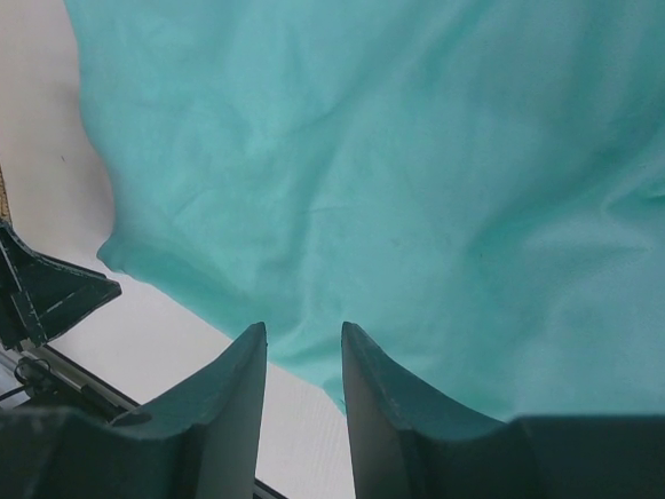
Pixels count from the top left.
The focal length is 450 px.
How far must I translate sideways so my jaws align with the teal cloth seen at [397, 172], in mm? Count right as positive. +55
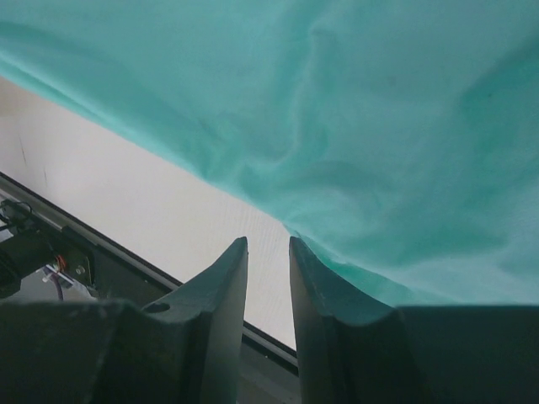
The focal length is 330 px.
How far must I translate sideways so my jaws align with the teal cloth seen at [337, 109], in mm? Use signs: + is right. +47
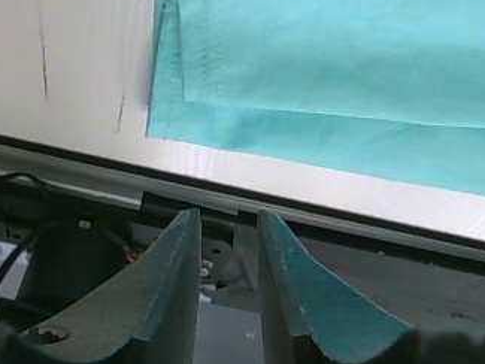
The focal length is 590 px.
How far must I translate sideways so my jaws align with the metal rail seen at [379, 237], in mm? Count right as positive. +100
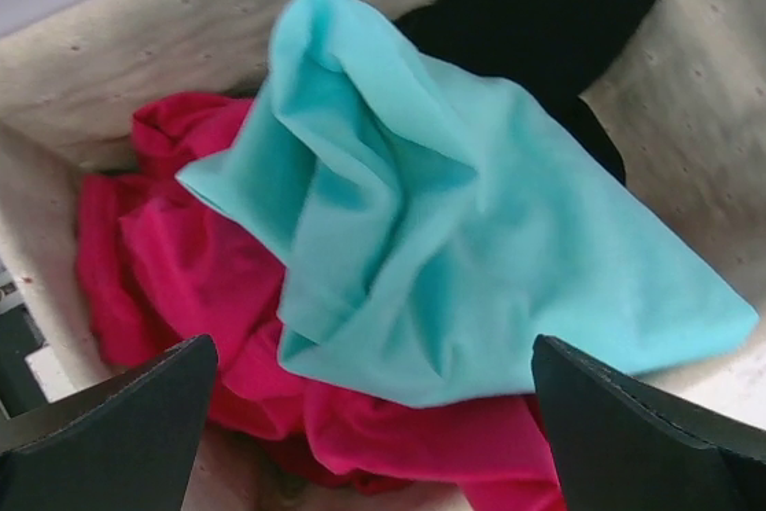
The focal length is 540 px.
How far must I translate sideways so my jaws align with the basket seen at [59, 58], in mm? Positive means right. -124
